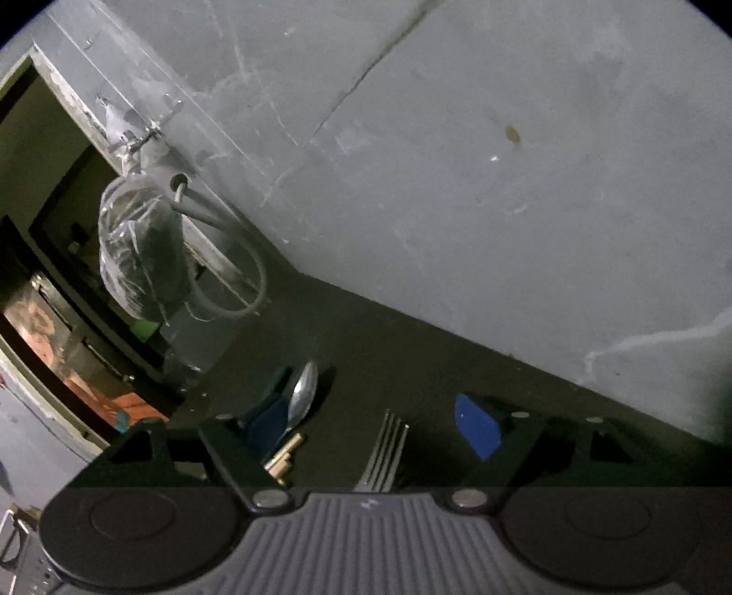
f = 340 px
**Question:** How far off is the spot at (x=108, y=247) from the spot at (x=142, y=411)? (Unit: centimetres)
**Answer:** ~139.2 centimeters

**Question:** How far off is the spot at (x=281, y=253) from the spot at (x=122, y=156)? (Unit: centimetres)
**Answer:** ~44.2 centimeters

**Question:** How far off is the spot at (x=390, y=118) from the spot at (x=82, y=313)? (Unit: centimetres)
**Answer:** ~189.1 centimeters

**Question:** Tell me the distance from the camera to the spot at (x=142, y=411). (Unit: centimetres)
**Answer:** ~145.7 centimeters

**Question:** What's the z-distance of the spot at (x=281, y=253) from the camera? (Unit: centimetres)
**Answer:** ~66.1 centimeters

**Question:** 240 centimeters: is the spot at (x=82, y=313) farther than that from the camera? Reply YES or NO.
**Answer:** NO

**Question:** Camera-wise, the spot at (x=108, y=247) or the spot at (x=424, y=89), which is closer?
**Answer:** the spot at (x=424, y=89)

